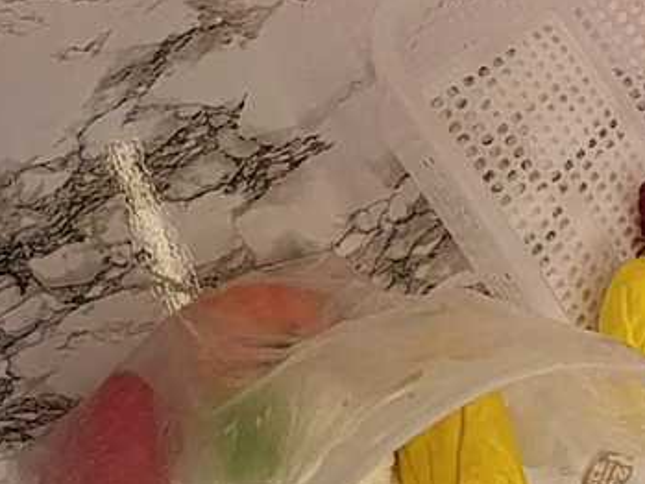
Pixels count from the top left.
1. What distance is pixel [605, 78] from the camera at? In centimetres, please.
43.6
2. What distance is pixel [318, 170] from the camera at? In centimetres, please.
36.2
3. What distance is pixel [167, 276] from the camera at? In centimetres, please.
32.6
